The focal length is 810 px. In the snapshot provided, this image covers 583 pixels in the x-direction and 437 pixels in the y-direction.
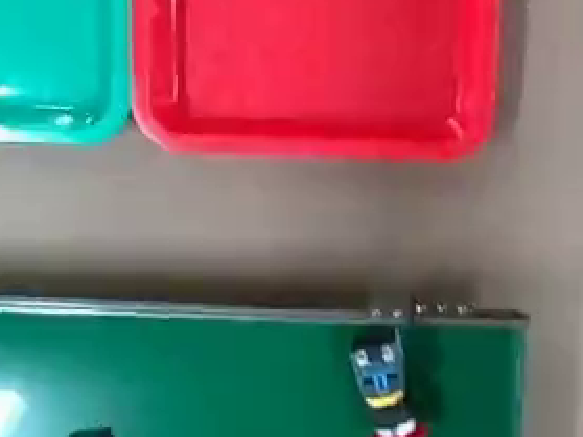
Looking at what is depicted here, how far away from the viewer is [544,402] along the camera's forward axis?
2.057ft

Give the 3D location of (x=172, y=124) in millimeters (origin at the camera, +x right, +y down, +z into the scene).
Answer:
(-86, -71, 611)

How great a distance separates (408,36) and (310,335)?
0.746ft

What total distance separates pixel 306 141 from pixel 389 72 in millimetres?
82

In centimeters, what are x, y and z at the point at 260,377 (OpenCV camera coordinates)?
(-2.0, 11.1, 59.1)

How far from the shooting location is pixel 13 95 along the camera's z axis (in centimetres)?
65.1

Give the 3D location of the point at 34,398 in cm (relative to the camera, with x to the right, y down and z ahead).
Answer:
(-18.1, 12.7, 62.2)

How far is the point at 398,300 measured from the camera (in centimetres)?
63.1

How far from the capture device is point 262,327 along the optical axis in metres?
0.584

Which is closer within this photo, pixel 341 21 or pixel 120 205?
pixel 341 21

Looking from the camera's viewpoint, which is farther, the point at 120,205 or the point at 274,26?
the point at 120,205

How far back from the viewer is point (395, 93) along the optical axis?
1.955 feet

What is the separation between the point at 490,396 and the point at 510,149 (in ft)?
0.589

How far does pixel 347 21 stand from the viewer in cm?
59.2

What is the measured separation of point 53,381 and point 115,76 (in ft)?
0.733

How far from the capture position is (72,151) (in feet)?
2.144

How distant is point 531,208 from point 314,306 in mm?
185

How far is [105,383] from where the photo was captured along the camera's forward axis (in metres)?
0.611

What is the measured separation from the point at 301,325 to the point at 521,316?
15.3cm

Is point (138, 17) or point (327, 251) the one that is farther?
point (327, 251)

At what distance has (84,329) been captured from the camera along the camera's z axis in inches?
23.84
